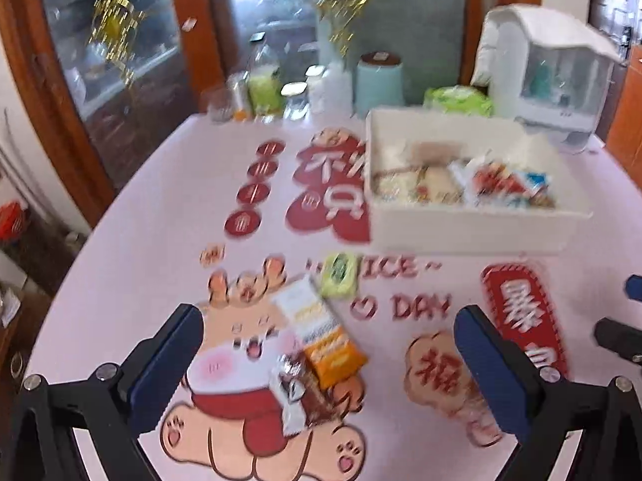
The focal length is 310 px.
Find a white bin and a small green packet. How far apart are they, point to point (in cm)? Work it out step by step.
White bin: at (472, 228), depth: about 32.6 cm
Small green packet: at (338, 275), depth: about 34.3 cm
Difference across the image: about 16.3 cm
Depth difference = 34.3 - 32.6 = 1.7 cm
Distance = sqrt(difference across the image^2 + depth difference^2) = sqrt(16.3^2 + 1.7^2) = 16.4 cm
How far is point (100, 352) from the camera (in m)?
0.29
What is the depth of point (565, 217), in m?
0.29
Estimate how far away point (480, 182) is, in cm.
34.7
